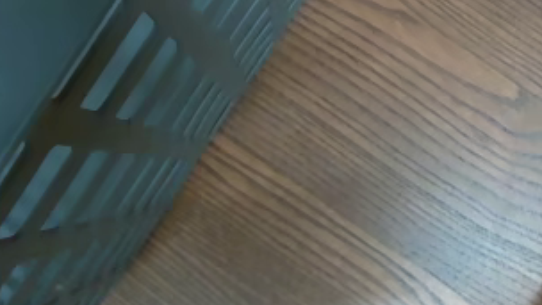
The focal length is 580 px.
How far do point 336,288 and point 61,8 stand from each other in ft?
0.855

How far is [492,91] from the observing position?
0.332 metres

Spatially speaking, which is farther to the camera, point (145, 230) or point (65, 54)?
point (145, 230)

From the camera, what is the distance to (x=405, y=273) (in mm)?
330

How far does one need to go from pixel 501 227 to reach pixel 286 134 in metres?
0.138

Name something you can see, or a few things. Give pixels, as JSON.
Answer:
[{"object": "grey basket", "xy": [41, 100]}]

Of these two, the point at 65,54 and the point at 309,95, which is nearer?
the point at 65,54

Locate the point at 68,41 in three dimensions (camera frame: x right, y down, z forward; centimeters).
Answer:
(-3.5, -1.9, 10.8)

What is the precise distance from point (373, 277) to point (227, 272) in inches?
3.39

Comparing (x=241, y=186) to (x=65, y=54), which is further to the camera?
(x=241, y=186)

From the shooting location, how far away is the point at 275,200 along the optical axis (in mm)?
344

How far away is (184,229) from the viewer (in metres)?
0.350

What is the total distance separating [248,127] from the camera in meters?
0.350

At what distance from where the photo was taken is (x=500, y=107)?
331 millimetres

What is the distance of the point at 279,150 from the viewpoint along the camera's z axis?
0.346 m

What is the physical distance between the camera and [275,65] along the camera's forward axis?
1.152 feet

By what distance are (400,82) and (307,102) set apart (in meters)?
0.056

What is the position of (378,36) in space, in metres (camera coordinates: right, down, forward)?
(0.065, -0.069, 0.344)
